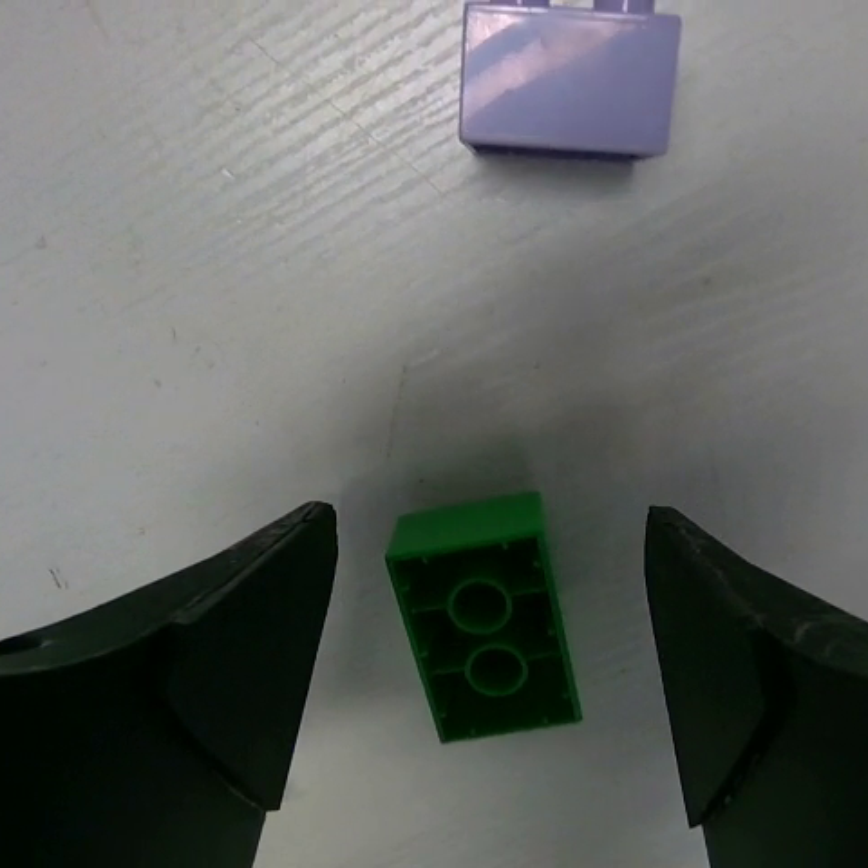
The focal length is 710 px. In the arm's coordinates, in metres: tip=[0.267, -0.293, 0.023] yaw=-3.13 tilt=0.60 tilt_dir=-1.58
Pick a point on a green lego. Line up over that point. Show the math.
Green lego: pixel (467, 565)
Where the gripper would land: (487, 520)
Error right in the picture ≈ -0.004 m
Error up in the picture ≈ -0.007 m
Picture right, in the arm's axes = (cos(yaw), sin(yaw)) = (cos(-3.13), sin(-3.13)) = (-1.000, -0.012)
Picture up, in the arm's axes = (-sin(yaw), cos(yaw)) = (0.012, -1.000)
Move = error right · picture right + error up · picture up = -0.004 · (-1.000, -0.012) + (-0.007) · (0.012, -1.000) = (0.004, 0.007) m
Target = tip + move = (0.267, -0.293) + (0.004, 0.007) = (0.271, -0.286) m
Length of the move = √(0.004² + 0.007²) = 0.008 m
Lined up before moving (within 0.02 m)? 0.008 < 0.02, so yes
